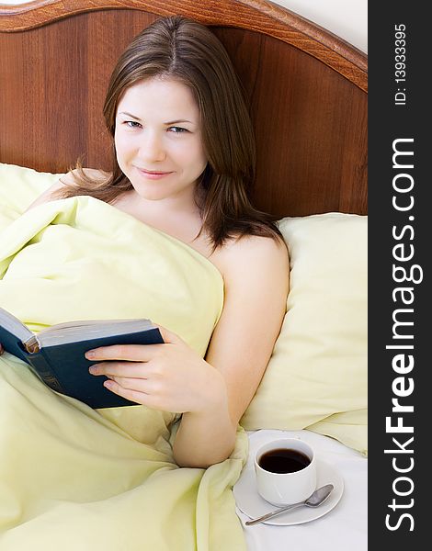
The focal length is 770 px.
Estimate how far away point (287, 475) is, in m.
1.164
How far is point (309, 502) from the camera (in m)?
1.169
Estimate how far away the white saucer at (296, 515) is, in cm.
119.7
